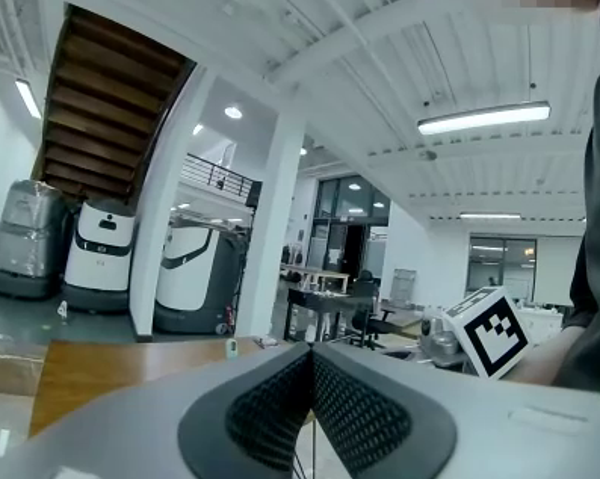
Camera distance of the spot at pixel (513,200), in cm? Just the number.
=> 311.6
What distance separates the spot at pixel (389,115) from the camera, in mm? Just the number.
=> 2205
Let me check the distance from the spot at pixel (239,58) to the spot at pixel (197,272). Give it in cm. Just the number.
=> 187.7
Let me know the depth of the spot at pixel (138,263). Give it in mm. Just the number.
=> 1773
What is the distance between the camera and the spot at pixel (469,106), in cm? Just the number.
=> 169.2
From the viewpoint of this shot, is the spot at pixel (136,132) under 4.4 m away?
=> Yes
